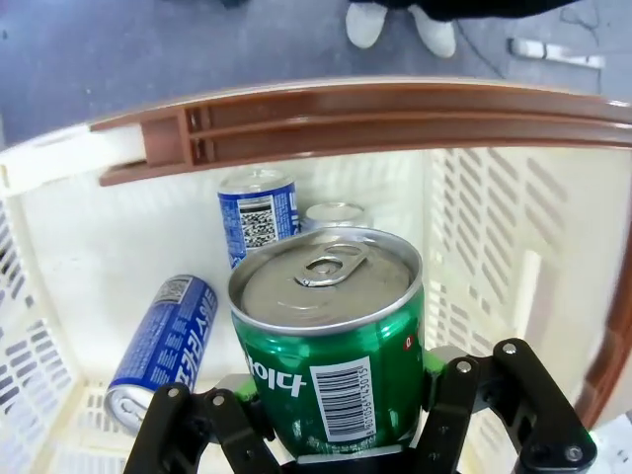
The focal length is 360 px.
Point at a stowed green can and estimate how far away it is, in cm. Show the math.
Location: (328, 300)
Edges: (242, 346), (422, 335)
Size in the image = sqrt((422 - 242)^2 + (346 - 335)^2) = 180 px
True size ≈ 5.4 cm
Depth = focal length * true size / size in the image = 360 * 5.4 / 180 = 10.8 cm
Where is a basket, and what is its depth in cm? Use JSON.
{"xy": [516, 224], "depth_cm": 15.9}
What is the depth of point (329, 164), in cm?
25.8
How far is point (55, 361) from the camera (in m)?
0.28
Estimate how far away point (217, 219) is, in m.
0.27
